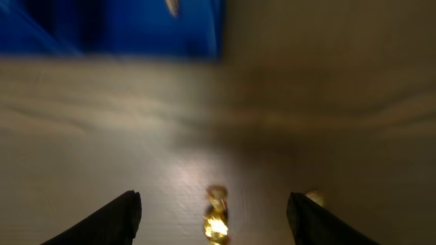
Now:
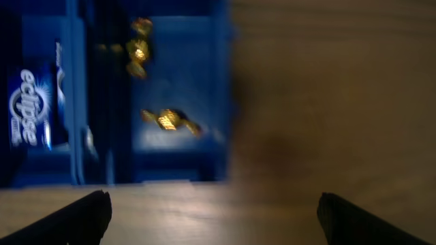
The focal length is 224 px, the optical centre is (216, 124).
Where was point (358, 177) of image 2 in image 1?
[403, 92]
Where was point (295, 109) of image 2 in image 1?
out of view
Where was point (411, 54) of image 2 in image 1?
out of view
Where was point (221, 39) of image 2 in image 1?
out of view
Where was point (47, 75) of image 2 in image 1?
out of view
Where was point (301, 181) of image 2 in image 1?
[326, 91]
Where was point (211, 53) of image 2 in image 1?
out of view
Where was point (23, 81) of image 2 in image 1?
out of view
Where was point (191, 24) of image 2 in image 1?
out of view
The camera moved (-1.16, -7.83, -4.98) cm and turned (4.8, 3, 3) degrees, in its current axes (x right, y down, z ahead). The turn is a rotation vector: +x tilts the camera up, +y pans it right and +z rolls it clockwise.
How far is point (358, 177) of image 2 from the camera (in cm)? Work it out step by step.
Same point in image 1: (403, 92)
Lens distortion: small
Corrected for the turn = (403, 92) rotated by (-4.8, -3, -3) degrees = (381, 103)
Shift in y = 103 - 177 = -74 px
Pixels from centre = 103 - 124 = -21 px
Depth = (focal length × move down - pixels from centre × move ahead) / shift = (224 × (-7.83) - (-21) × (-4.98)) / (-74) = (-1753.92 - 104.58) / (-74) = -1858.5 / (-74) = 25.1 cm
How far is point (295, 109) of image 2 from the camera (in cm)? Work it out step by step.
Same point in image 1: out of view, so can't triangulate
Depth by eye ≈ 24.1 cm
